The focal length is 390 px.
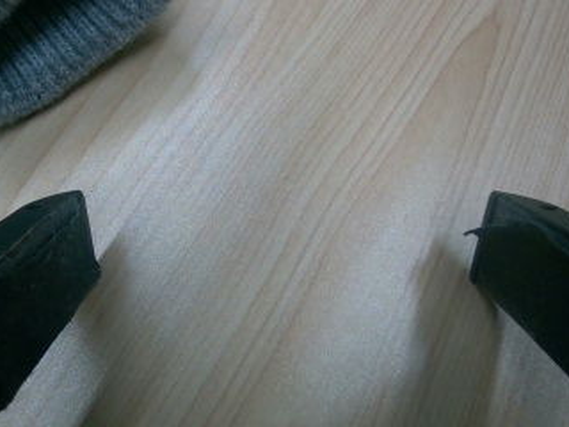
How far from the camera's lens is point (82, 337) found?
8.6 cm

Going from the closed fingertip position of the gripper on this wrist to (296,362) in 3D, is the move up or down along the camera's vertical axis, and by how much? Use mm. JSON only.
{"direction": "down", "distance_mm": 26}

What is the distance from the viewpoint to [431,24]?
0.131m

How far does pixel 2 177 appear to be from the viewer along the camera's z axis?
9.9 cm

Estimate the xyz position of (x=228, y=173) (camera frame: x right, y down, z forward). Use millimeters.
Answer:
(-15, -11, 105)

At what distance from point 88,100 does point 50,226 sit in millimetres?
59

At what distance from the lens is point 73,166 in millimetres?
102

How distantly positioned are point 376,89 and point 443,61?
26 millimetres

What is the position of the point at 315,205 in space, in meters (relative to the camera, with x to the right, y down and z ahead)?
(0.008, -0.002, 0.103)

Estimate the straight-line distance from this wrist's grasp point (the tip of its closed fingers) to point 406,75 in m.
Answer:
0.062

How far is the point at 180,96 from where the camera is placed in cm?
11.3

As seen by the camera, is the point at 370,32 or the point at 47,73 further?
the point at 370,32

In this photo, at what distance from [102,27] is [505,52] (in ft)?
0.405

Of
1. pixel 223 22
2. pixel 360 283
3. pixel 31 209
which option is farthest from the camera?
pixel 223 22

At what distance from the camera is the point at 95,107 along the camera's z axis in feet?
0.359

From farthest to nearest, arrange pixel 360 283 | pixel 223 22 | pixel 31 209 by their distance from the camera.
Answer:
pixel 223 22
pixel 360 283
pixel 31 209

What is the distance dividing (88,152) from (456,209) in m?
0.102

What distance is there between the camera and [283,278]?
9.5 centimetres

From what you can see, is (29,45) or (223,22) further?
(223,22)

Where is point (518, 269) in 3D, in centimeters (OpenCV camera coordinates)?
(4.5, 1.1, 7.7)

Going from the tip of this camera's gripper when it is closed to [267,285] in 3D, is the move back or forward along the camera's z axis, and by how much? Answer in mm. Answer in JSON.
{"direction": "back", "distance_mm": 20}

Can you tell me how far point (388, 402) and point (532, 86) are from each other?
10.4 centimetres

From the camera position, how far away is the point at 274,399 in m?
0.085

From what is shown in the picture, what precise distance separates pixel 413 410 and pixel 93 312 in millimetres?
76

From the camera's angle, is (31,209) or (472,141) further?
(472,141)

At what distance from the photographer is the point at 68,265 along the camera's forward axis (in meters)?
0.071

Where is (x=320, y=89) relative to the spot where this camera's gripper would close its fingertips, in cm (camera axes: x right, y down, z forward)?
(1.0, -4.5, 0.4)
